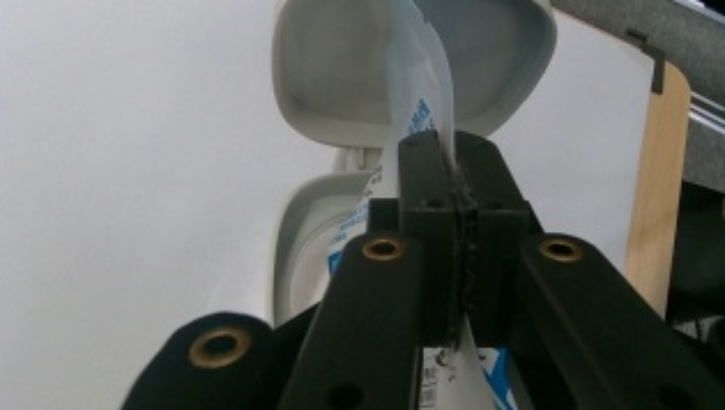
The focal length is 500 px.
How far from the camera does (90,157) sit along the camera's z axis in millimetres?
269

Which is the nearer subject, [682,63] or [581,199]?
[581,199]

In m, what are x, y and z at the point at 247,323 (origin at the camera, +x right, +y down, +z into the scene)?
(-0.015, 0.015, 0.067)

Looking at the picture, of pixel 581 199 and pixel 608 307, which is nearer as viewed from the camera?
pixel 608 307

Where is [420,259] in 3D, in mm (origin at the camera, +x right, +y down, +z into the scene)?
(9, 8, 75)

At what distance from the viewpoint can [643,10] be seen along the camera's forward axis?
1243 mm

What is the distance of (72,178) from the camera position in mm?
264

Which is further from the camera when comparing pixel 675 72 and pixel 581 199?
pixel 675 72

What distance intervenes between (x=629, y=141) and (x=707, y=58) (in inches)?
47.39

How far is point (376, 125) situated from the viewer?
6.65 inches

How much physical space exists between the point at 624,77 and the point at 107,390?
369mm

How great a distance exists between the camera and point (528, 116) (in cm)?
32.1

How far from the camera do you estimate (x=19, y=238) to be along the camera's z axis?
250 millimetres

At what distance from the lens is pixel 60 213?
25.7 cm

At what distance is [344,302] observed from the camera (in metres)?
0.067

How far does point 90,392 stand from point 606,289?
0.768ft

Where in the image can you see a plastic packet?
(417,38)
